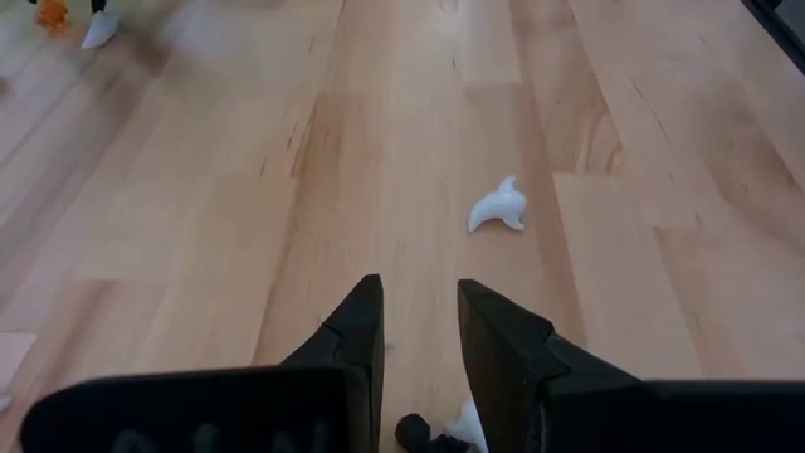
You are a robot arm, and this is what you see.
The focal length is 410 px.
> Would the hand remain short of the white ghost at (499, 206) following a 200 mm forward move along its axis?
No
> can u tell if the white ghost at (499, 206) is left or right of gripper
right
